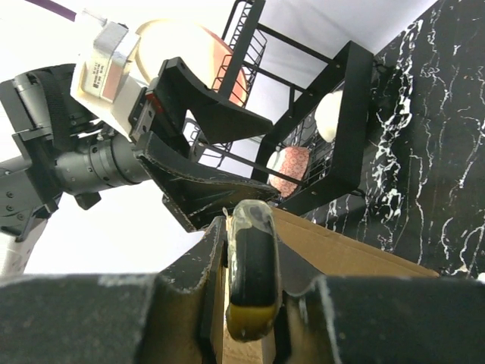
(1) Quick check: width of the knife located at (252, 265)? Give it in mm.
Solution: 13 millimetres
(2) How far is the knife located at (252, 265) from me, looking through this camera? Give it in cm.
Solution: 7.1 centimetres
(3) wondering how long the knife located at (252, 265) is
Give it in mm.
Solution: 37 millimetres
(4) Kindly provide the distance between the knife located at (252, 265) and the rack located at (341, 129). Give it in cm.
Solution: 39.8 centimetres
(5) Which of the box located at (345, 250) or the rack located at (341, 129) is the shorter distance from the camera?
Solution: the box
